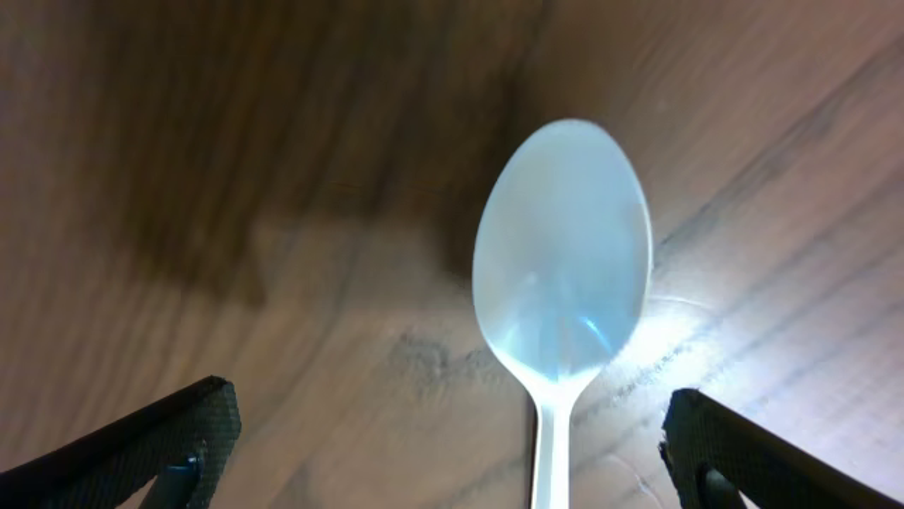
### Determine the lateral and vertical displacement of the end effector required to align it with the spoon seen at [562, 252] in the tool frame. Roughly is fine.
right by 2 centimetres; up by 3 centimetres

